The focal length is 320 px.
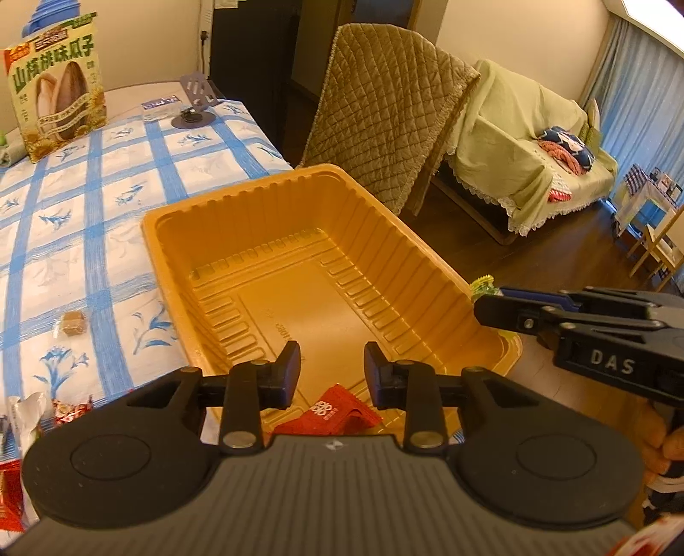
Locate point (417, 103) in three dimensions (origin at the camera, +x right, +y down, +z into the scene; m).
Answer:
(0.195, -0.389, 0.654)

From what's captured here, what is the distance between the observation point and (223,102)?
0.594 m

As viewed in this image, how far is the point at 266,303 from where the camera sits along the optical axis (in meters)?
0.287

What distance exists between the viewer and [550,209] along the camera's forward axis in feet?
5.124

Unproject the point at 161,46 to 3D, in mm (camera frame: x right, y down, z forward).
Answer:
(-657, -853, 859)

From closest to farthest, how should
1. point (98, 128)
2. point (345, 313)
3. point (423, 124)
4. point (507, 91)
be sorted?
1. point (345, 313)
2. point (98, 128)
3. point (423, 124)
4. point (507, 91)

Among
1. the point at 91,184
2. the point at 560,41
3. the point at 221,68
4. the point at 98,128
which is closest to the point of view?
the point at 91,184

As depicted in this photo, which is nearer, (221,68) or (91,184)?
(91,184)

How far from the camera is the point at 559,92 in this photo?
7.203 ft

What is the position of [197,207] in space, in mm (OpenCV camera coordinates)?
(-122, -56, 265)

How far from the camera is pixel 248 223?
30.9cm

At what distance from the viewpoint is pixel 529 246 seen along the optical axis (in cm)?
178.2

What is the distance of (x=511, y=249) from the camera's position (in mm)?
1713

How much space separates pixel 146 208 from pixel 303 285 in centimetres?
22.5

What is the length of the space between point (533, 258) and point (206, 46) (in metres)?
1.995

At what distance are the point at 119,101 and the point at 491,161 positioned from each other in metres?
1.744

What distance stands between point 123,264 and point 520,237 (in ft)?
6.909

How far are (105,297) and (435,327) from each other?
317 millimetres

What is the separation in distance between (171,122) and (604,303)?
2.199ft

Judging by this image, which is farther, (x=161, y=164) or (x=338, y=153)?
(x=338, y=153)

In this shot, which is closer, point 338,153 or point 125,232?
point 125,232

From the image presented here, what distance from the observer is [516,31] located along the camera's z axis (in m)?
1.487

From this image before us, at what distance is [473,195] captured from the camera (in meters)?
1.848
